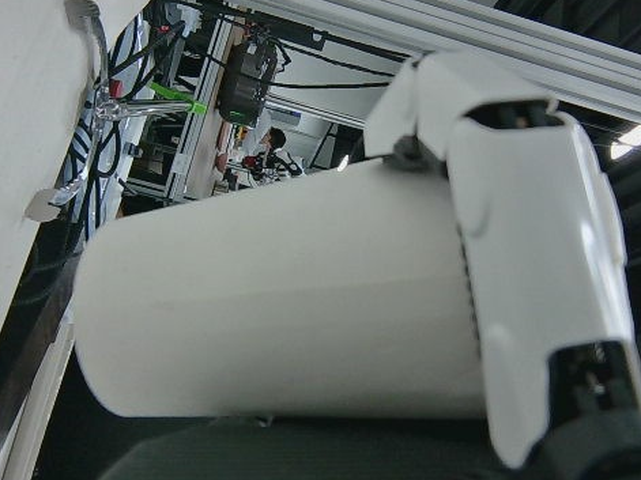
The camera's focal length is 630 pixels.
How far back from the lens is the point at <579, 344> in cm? 7.4 centimetres.
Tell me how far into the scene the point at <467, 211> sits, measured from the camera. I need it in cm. 8.7 centimetres.
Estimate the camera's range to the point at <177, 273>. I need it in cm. 12.0 centimetres.
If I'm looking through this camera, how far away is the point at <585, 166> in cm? 8.5 centimetres.
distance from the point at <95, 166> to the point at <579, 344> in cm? 61.6 centimetres.
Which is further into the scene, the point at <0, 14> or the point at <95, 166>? The point at <95, 166>.
